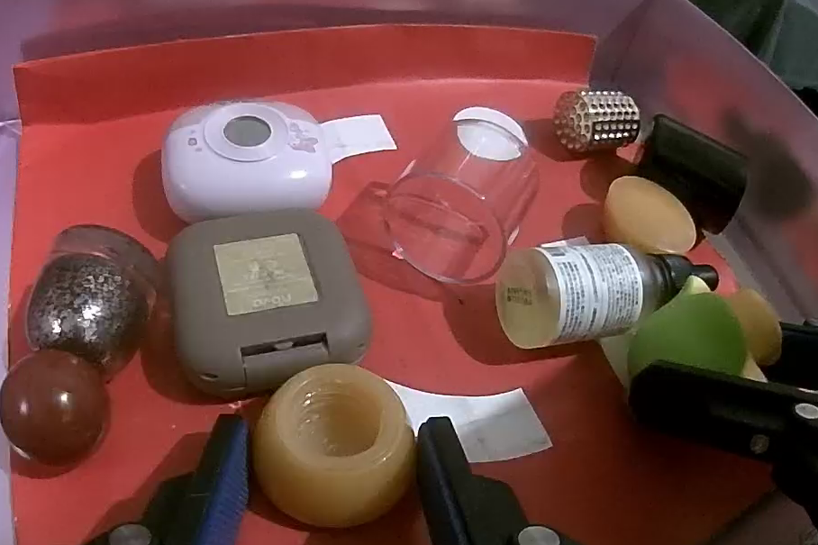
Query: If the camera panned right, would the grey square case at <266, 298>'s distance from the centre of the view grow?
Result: Yes
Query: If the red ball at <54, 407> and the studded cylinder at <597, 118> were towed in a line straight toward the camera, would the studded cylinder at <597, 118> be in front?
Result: No
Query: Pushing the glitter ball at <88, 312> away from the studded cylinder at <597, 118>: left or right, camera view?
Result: Left
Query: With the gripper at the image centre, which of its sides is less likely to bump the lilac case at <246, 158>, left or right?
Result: Right
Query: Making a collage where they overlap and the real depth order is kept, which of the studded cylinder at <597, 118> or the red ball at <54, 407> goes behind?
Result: The studded cylinder
